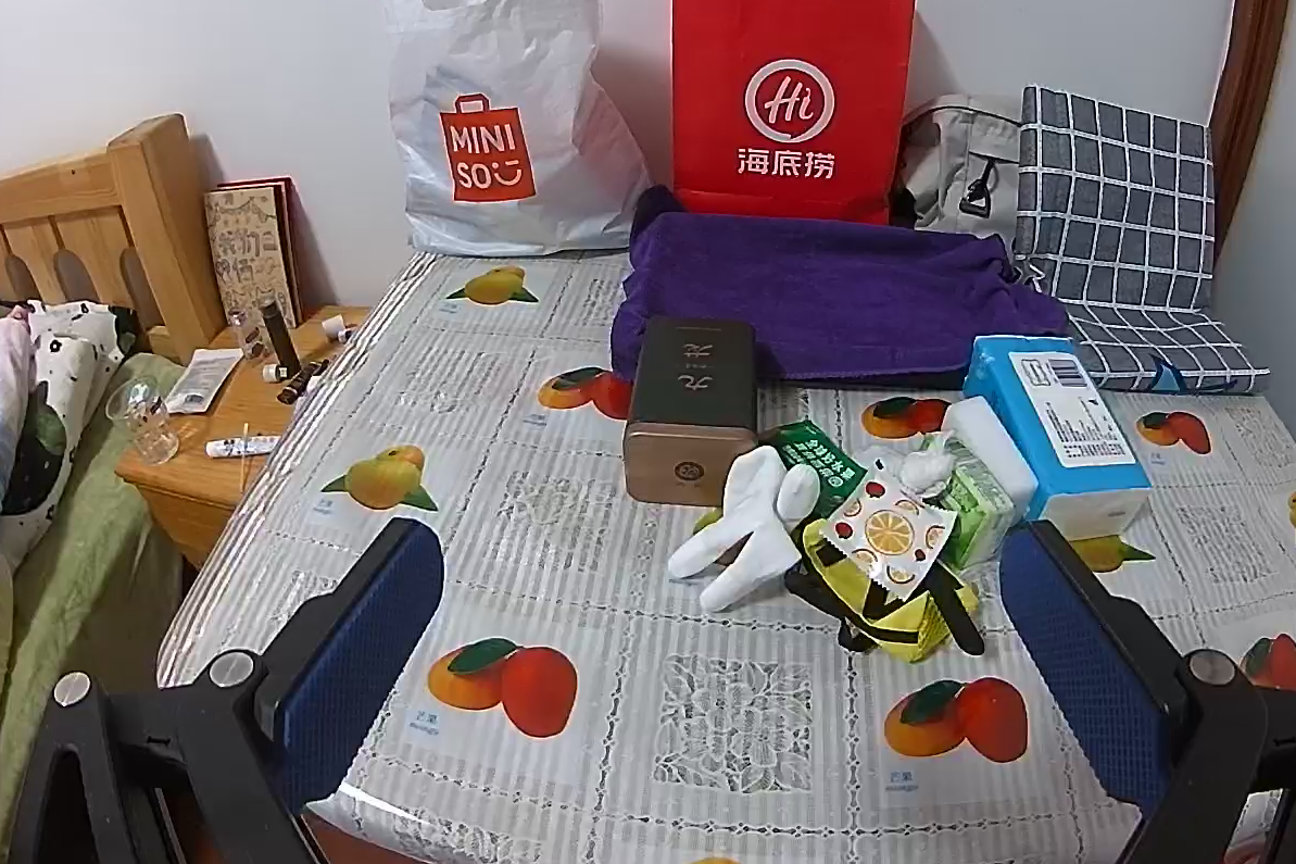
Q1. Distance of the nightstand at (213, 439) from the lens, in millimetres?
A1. Approx. 634 millimetres

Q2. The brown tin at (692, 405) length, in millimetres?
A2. Approx. 131 millimetres

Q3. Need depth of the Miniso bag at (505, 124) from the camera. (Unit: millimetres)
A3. Approx. 537 millimetres

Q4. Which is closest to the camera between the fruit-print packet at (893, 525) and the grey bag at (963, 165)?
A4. The fruit-print packet

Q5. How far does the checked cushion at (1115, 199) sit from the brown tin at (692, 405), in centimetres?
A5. Approx. 49 centimetres

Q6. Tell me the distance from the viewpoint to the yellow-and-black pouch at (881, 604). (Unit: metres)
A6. Approx. 0.34 metres

